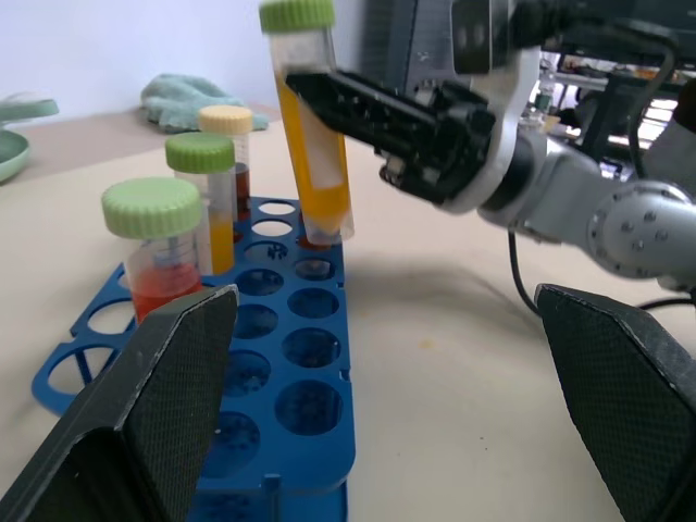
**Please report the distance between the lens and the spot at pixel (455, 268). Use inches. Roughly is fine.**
14 inches

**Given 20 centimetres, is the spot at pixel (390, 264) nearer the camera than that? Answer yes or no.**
no

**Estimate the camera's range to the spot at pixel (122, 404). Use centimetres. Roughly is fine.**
6 centimetres

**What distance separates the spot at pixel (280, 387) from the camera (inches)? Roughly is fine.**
7 inches

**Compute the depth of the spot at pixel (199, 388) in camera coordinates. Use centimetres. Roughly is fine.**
8 centimetres

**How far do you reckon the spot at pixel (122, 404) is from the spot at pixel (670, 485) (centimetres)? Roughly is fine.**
8 centimetres

